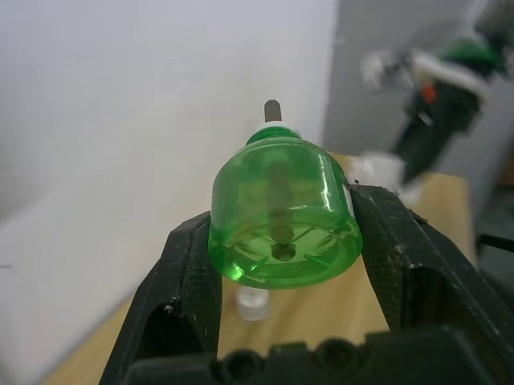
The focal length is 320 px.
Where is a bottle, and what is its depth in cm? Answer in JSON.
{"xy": [282, 208], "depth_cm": 7.8}
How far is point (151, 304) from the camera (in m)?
0.06
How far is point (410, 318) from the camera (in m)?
0.07
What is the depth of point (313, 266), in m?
0.09
